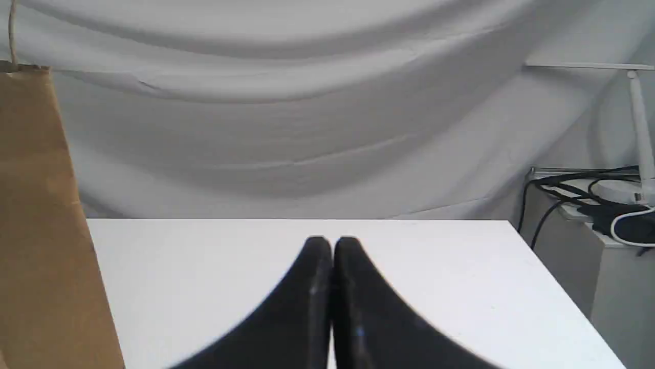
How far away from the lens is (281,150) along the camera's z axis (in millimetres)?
1112

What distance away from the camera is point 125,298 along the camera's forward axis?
20.10 inches

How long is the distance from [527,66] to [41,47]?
1069mm

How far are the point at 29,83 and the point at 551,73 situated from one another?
1.145 metres

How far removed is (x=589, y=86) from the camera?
3.829ft

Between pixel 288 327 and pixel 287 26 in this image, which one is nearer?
pixel 288 327

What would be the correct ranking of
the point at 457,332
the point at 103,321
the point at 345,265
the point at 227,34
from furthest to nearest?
1. the point at 227,34
2. the point at 457,332
3. the point at 103,321
4. the point at 345,265

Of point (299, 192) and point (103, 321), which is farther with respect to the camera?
point (299, 192)

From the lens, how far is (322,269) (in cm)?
9.5

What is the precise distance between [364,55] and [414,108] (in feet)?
0.595

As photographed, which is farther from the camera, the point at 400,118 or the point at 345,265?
the point at 400,118

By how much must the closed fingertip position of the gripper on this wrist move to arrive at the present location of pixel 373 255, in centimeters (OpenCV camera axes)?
(5.2, 9.5, 47.2)

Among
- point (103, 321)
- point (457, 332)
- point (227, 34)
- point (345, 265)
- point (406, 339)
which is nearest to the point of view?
point (406, 339)

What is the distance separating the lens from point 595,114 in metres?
1.219

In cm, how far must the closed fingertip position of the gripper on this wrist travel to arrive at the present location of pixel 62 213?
19.6

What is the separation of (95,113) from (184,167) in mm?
219

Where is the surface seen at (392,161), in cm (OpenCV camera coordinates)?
(15.1, 0.9, 116.8)

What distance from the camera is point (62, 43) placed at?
37.33 inches

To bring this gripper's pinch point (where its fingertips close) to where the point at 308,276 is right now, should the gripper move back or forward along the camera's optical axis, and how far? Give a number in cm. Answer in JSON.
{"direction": "back", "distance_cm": 2.9}

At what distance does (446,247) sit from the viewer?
0.614 meters

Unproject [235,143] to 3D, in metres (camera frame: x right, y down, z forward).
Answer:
(-0.226, -0.034, 1.083)

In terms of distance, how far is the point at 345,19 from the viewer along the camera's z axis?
98.0cm

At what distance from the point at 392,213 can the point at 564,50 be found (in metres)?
0.575

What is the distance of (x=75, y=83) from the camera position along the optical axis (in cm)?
98.0

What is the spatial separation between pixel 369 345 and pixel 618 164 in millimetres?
1464

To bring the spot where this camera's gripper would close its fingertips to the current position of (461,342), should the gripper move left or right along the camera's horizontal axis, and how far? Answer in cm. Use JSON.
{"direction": "right", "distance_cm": 12.2}

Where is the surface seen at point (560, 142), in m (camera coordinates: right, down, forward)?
(0.601, -0.042, 1.239)
